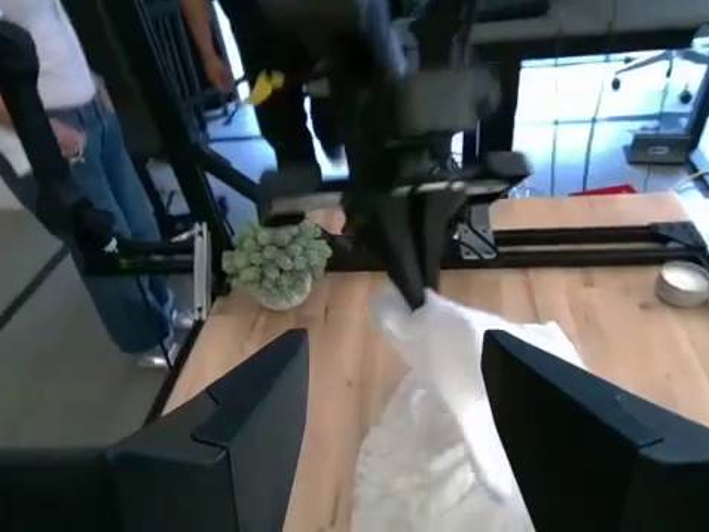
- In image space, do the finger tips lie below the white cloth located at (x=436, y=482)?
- no
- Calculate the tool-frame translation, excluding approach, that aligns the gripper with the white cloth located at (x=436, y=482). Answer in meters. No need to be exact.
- right 0.06 meters, down 0.26 meters
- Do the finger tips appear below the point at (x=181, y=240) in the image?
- yes
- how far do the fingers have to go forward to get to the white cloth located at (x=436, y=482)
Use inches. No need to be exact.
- 9 inches
